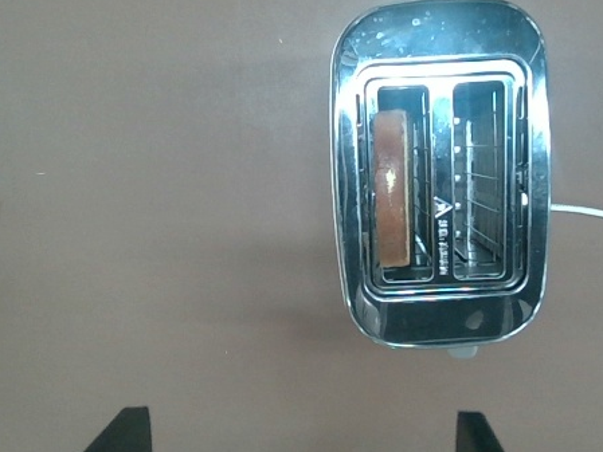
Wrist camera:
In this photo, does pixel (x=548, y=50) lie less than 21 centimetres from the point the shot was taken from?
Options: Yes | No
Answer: No
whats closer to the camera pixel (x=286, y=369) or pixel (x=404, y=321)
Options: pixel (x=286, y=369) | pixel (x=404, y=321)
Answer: pixel (x=404, y=321)
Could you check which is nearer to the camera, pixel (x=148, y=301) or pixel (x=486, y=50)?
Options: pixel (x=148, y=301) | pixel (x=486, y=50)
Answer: pixel (x=486, y=50)
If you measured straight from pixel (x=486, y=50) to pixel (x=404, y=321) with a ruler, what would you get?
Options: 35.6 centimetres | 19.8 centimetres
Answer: 19.8 centimetres
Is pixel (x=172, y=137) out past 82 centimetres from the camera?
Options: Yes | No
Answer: No
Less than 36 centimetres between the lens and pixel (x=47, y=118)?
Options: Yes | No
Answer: No
